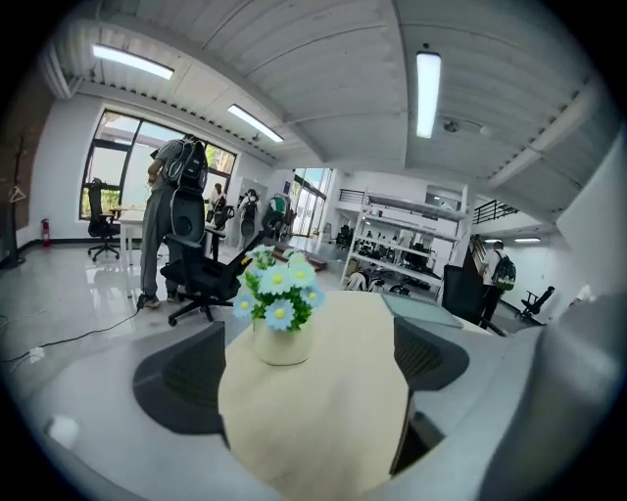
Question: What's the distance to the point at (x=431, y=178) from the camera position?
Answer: 241.7 cm

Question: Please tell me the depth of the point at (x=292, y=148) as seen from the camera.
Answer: 339.9 cm

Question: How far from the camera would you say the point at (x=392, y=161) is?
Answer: 273.7 cm

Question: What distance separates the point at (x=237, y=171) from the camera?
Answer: 348.3 cm

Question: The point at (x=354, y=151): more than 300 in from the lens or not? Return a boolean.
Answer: False

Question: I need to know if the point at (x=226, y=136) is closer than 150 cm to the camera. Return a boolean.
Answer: False

